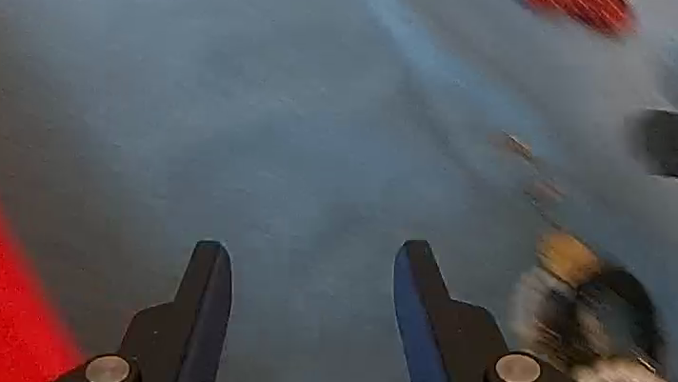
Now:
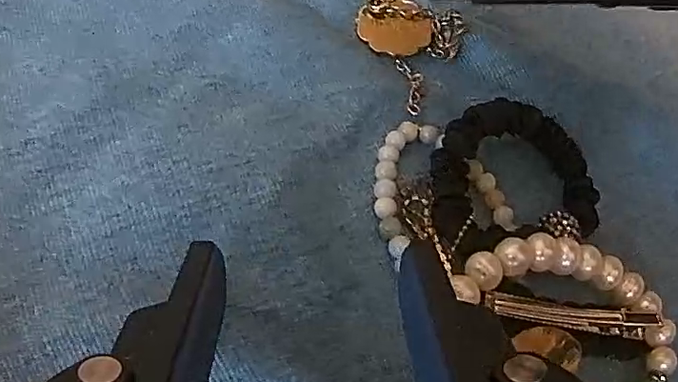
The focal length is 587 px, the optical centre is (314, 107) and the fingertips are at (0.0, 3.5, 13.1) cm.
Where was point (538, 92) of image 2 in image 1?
[628, 258]
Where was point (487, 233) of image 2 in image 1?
[584, 353]
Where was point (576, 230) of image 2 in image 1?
[648, 361]
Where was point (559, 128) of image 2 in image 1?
[643, 287]
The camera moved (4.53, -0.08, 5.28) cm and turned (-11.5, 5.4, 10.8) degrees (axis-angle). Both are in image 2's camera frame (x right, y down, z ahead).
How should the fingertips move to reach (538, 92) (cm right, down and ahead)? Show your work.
Same point in image 1: (628, 258)
Lens distortion: too large to triangulate
Depth ~ 19.2 cm
Right of the camera ~ 7.7 cm
Down from the camera ~ -0.5 cm
Offset = (right, down, depth) - fingertips = (7.7, -0.5, 19.2) - (0.0, 3.5, 13.1) = (7.7, -4.0, 6.1) cm
Between the fingers? no
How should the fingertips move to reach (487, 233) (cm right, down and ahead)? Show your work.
Same point in image 1: (584, 353)
Lens distortion: too large to triangulate
Depth ~ 15.2 cm
Right of the camera ~ 4.7 cm
Down from the camera ~ 3.4 cm
Offset = (right, down, depth) - fingertips = (4.7, 3.4, 15.2) - (0.0, 3.5, 13.1) = (4.7, -0.1, 2.1) cm
Between the fingers? no
